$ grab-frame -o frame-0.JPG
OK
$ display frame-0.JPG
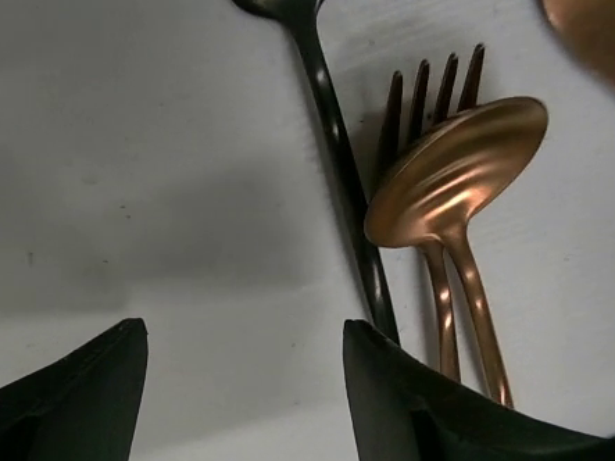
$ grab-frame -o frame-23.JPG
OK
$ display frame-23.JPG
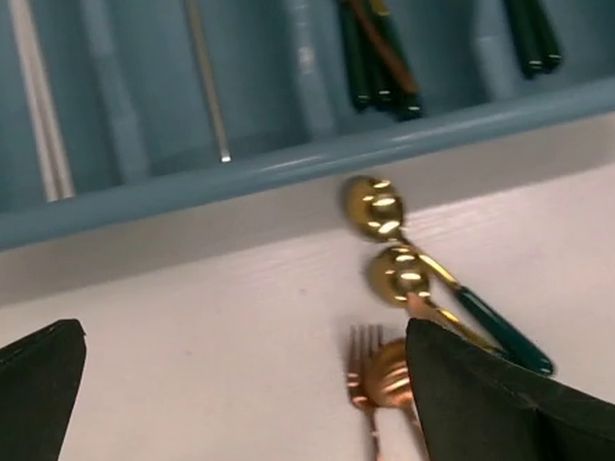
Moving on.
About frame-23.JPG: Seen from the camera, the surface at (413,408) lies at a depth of 369 millimetres.
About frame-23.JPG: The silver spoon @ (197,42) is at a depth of 398 millimetres.
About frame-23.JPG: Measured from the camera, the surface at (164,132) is 379 millimetres away.
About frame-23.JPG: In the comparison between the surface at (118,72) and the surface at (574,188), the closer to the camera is the surface at (118,72).
